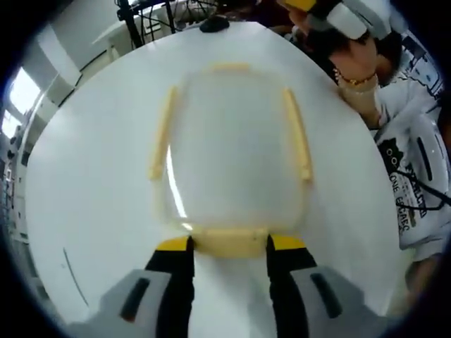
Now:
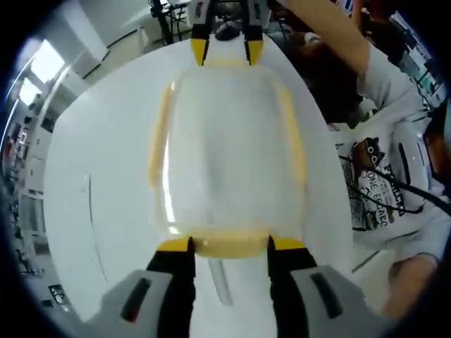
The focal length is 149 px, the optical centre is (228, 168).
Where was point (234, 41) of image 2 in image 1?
[225, 32]
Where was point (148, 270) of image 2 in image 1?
on the gripper
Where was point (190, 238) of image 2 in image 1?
on the gripper
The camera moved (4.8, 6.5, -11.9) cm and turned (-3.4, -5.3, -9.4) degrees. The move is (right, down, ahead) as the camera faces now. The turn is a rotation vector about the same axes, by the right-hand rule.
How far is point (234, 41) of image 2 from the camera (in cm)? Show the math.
In image 1: (225, 32)
Lens distortion: too large to triangulate
Estimated depth ≈ 33.0 cm
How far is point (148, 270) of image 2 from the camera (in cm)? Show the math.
In image 1: it moves with the camera, so can't triangulate
Estimated depth ≈ 5.5 cm
